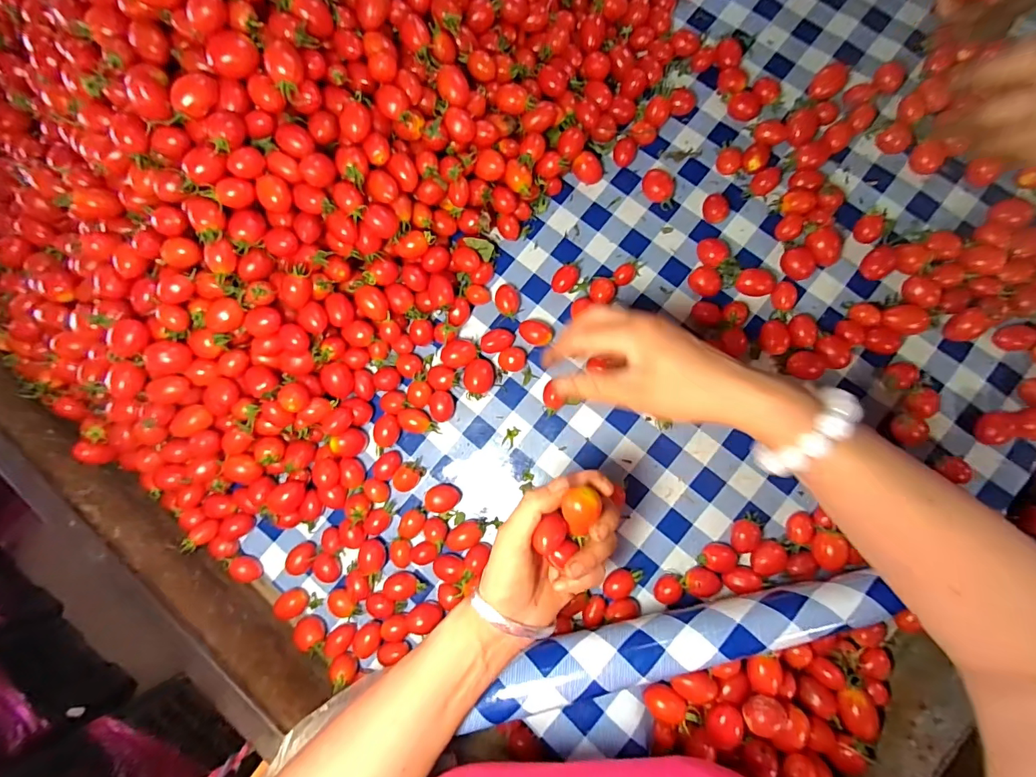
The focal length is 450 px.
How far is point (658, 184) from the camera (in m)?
0.443
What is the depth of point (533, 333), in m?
0.434
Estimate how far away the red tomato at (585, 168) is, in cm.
46.0
